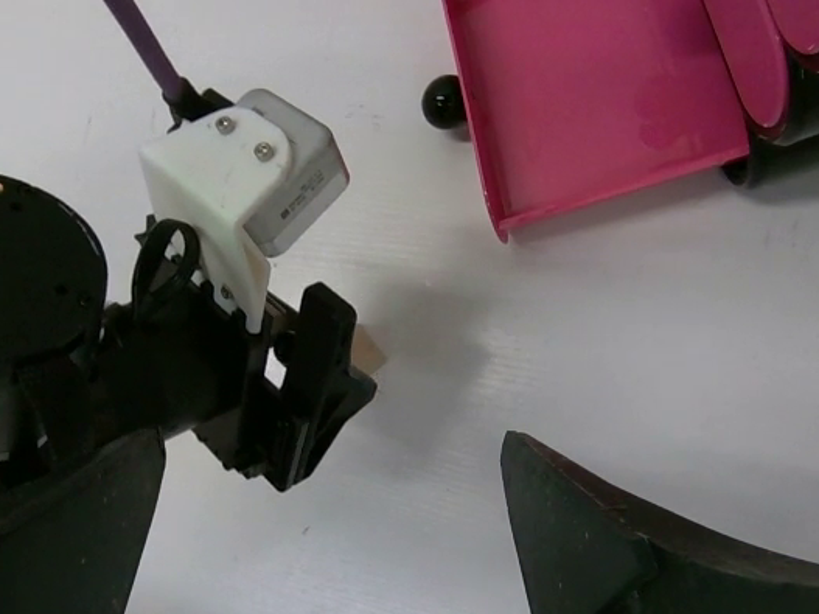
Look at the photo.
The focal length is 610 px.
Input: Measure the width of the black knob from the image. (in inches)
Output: 0.9
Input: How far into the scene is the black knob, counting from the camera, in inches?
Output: 13.7
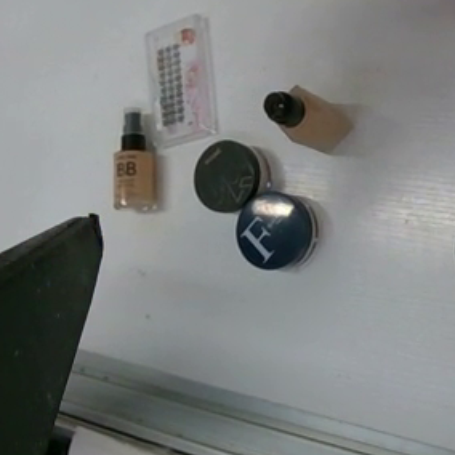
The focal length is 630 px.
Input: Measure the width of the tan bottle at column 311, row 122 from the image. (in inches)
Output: 1.4
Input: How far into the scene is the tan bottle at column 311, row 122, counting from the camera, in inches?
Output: 18.3
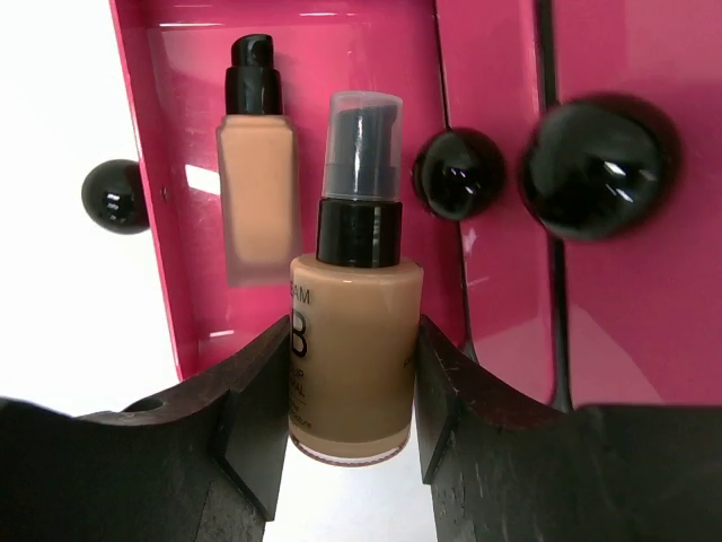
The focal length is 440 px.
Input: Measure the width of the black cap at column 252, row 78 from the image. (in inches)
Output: 0.8
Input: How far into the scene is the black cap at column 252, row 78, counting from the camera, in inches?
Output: 6.7
